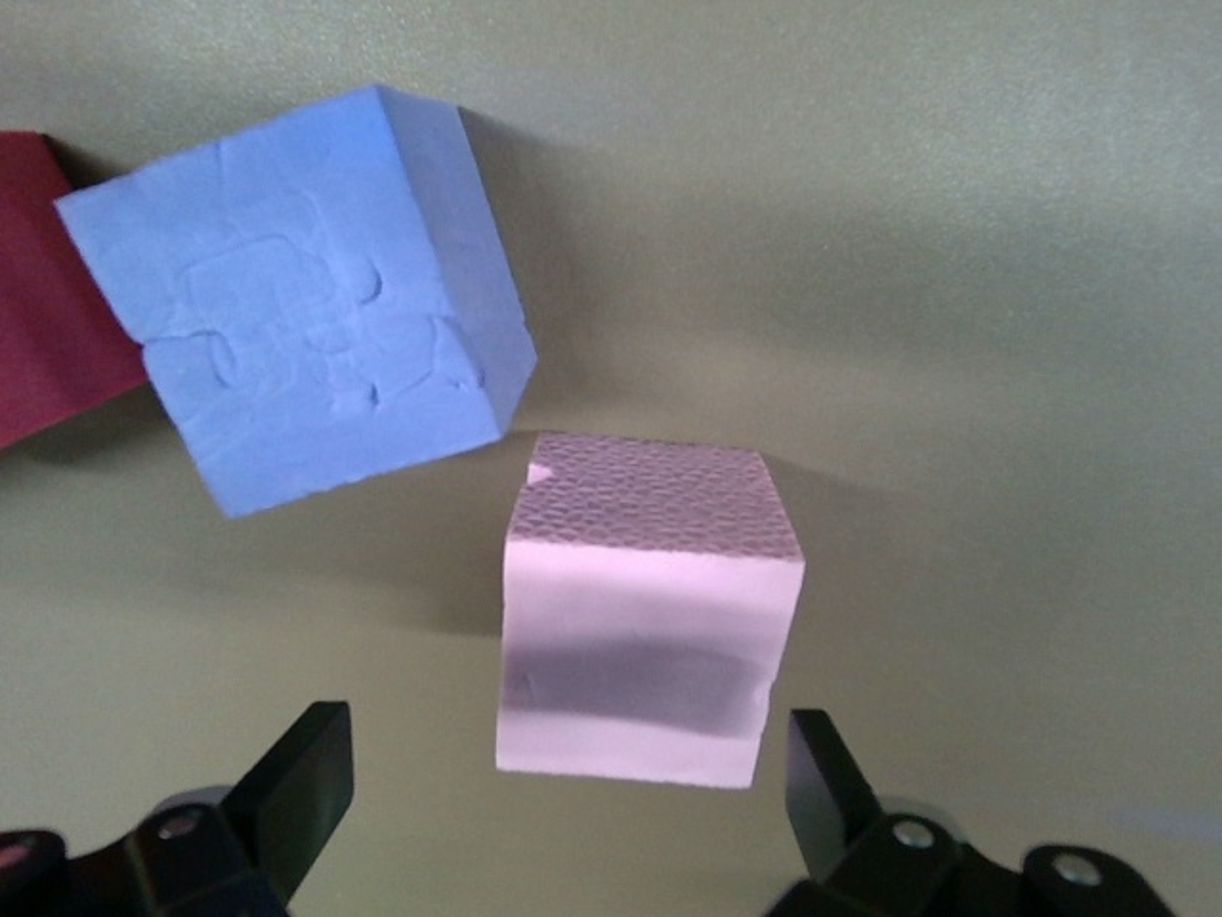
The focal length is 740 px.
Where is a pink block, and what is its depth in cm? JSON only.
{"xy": [650, 612], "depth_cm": 15.1}
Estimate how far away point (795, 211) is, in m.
0.176
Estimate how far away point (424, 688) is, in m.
0.235
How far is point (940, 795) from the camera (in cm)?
25.0
